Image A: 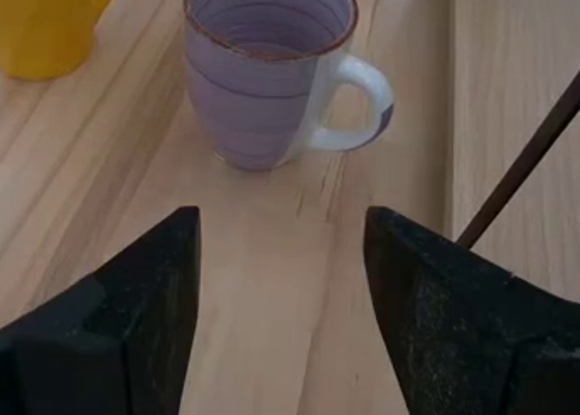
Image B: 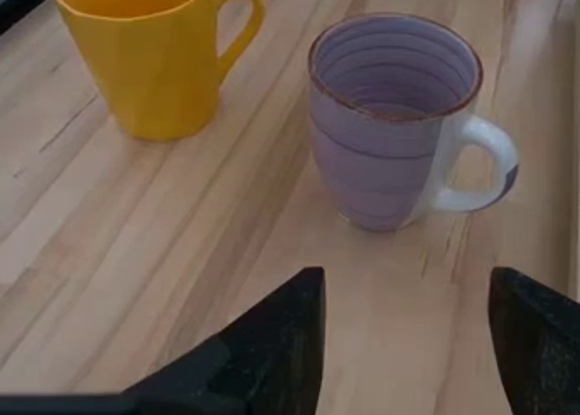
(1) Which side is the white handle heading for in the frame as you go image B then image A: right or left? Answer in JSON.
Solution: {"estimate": "left"}
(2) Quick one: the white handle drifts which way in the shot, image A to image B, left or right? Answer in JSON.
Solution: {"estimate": "right"}
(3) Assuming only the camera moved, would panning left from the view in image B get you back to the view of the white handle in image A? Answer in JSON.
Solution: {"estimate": "no"}
